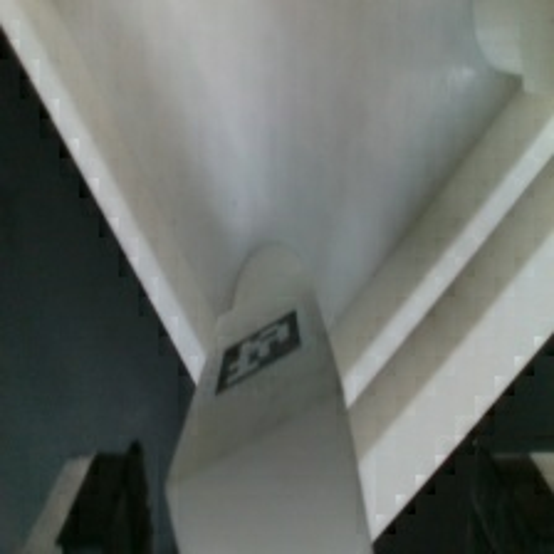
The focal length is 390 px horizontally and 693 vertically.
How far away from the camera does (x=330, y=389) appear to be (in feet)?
0.218

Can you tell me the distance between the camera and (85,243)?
0.148 meters

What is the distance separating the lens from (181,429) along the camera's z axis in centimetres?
16.5

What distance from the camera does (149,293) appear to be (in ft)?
0.403

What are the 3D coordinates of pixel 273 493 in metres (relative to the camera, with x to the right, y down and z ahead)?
(-0.001, 0.021, 0.066)

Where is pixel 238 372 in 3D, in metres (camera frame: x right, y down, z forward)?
(-0.008, 0.011, 0.078)

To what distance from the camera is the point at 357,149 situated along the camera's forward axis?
14.9 centimetres

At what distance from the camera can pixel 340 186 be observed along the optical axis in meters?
0.150

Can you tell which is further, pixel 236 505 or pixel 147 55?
pixel 147 55

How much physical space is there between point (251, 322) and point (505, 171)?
0.093 meters

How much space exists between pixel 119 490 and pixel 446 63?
5.31 inches

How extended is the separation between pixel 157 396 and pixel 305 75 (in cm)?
9.4

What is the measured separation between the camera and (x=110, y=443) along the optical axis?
16.3 centimetres

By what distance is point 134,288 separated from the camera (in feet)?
0.500

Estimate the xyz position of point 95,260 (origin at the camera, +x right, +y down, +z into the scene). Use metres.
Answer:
(-0.071, -0.002, 0.149)

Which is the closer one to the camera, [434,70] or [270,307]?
[270,307]

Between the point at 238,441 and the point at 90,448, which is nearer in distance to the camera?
the point at 238,441

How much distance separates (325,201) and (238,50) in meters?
0.045

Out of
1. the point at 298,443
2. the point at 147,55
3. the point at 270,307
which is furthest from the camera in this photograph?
the point at 147,55

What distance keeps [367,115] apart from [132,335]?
0.103m

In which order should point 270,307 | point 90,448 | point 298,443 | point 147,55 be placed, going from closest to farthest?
point 298,443
point 270,307
point 147,55
point 90,448

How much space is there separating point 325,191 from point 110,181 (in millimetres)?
76

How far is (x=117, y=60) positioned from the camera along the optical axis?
0.135m
